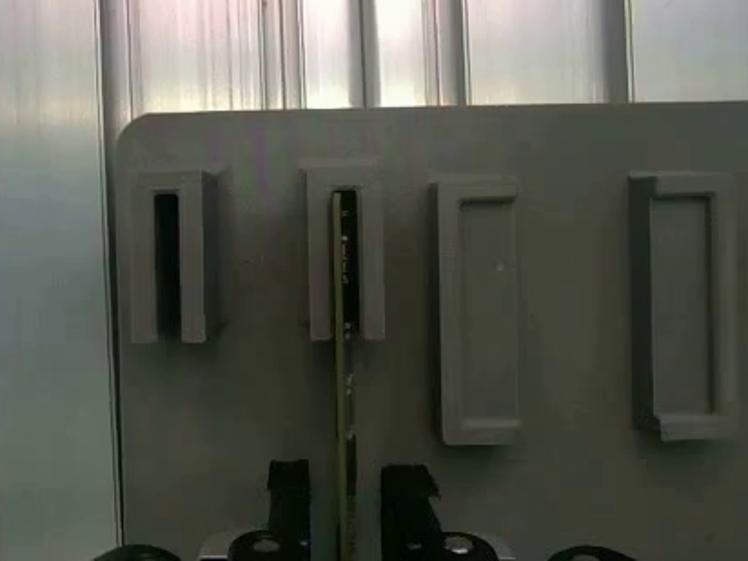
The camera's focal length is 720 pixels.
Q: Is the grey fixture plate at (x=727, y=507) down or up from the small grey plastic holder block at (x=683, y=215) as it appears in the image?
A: Down
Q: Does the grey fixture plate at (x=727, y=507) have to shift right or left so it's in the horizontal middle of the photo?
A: Left
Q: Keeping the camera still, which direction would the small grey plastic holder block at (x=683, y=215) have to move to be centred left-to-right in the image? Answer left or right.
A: Left
